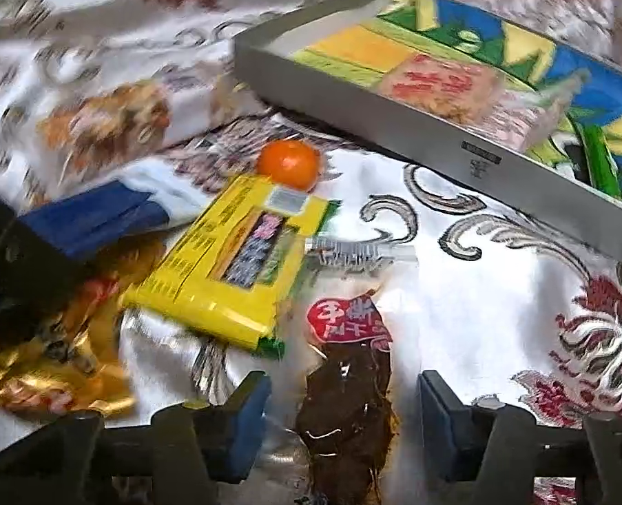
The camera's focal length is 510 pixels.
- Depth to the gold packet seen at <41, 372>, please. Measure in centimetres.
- ~15.0 centimetres
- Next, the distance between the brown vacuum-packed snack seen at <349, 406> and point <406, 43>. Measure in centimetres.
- ~38.8 centimetres
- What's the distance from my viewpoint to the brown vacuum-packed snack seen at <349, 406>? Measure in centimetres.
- ~13.5 centimetres
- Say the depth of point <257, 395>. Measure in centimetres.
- ~11.8 centimetres
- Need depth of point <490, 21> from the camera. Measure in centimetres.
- ~45.1 centimetres
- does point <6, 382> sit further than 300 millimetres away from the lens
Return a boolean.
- False
